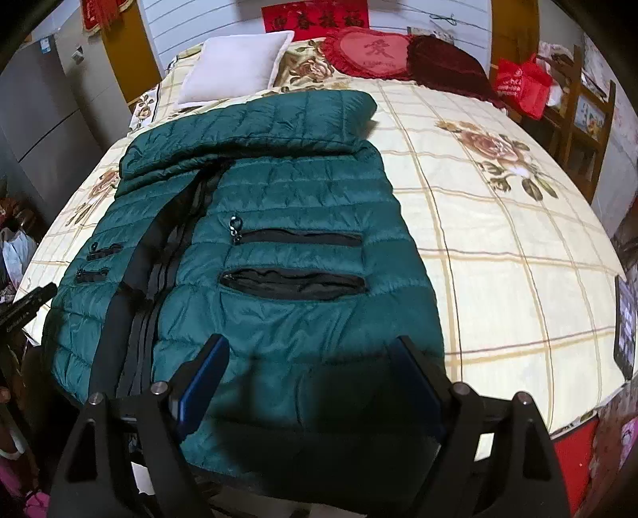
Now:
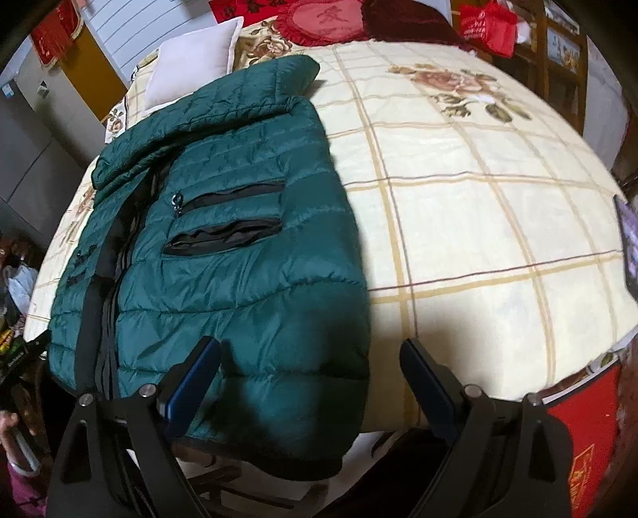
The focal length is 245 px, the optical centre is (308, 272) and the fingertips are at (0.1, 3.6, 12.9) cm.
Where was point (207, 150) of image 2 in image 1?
[265, 173]
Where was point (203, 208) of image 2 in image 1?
[272, 244]
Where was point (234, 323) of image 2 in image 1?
[322, 380]
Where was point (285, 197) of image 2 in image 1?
[370, 256]
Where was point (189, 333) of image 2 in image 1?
[265, 383]
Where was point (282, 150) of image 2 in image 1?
[356, 199]
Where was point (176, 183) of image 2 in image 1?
[232, 202]
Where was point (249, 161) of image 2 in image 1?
[319, 202]
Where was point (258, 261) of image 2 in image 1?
[352, 323]
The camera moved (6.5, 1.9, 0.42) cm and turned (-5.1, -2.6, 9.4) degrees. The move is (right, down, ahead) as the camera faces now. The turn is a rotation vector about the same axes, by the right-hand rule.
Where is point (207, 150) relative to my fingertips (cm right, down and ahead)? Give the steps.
In image 1: (265, 173)
Lens distortion: too large to triangulate
Estimated depth ≈ 25.5 cm
Right of the camera ≈ -12.3 cm
Down from the camera ≈ -15.0 cm
Offset = (right, down, depth) - fingertips = (-12.3, -15.0, 25.5) - (0.1, 3.6, 12.9) = (-12.4, -18.6, 12.6) cm
Between the fingers? no
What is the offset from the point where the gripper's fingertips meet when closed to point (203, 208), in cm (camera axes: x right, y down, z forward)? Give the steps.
In image 1: (272, 244)
Lens distortion: too large to triangulate
Estimated depth ≈ 19.3 cm
Right of the camera ≈ -9.1 cm
Down from the camera ≈ -5.5 cm
Offset = (right, down, depth) - fingertips = (-9.1, -5.5, 19.3) - (0.1, 3.6, 12.9) = (-9.2, -9.1, 6.4) cm
Between the fingers? no
